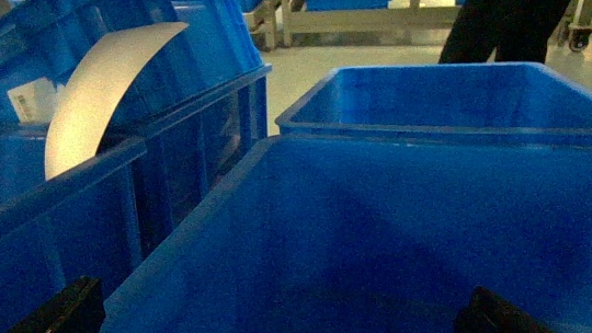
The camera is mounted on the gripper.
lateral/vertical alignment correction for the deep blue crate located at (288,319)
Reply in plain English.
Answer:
I'd say 3 cm to the right and 25 cm down.
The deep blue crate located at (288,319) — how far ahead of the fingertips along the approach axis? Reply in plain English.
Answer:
22 cm more.
